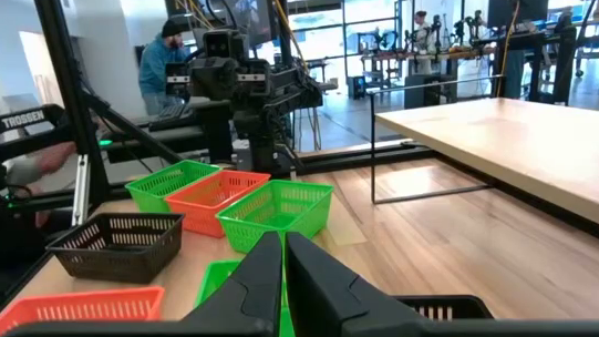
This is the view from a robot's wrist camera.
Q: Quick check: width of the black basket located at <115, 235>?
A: about 0.170 m
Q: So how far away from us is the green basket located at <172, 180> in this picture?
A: about 0.712 m
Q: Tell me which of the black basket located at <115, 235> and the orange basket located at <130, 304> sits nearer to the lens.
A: the orange basket
